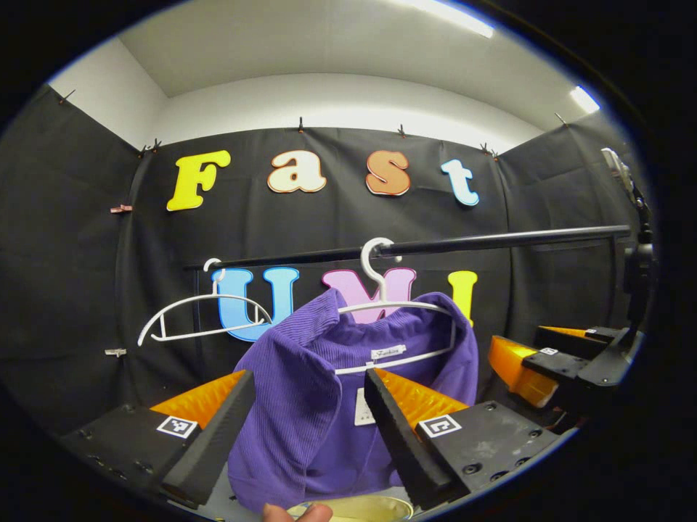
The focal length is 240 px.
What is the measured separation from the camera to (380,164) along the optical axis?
911 millimetres

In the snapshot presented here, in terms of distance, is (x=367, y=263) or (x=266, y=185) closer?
(x=367, y=263)

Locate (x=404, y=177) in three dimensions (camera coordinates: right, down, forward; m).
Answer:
(0.252, -0.403, 0.919)

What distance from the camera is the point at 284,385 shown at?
0.230 metres

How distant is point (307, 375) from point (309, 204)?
2.426 ft

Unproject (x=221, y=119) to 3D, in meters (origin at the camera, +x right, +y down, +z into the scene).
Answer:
(-0.665, -0.911, 0.920)

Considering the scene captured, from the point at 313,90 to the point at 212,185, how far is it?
95.2 centimetres

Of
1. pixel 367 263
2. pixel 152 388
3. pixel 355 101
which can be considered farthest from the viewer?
pixel 355 101

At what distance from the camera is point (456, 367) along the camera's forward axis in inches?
11.07

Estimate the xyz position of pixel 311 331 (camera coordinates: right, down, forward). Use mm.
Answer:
(-38, 89, 242)

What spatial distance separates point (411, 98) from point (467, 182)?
778mm

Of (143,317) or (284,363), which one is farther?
(143,317)

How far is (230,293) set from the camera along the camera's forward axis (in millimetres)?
755

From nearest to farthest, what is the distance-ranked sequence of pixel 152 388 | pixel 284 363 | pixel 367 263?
pixel 284 363 → pixel 367 263 → pixel 152 388

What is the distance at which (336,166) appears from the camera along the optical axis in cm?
88.3

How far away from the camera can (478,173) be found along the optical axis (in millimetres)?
989

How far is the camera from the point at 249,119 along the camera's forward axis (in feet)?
3.084

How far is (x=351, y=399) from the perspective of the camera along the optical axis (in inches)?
11.47

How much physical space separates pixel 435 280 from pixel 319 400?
2.464 feet

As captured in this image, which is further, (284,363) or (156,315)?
(156,315)

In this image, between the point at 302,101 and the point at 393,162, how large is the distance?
712mm

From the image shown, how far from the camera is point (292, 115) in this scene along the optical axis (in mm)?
978

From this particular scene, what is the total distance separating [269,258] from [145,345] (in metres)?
0.903
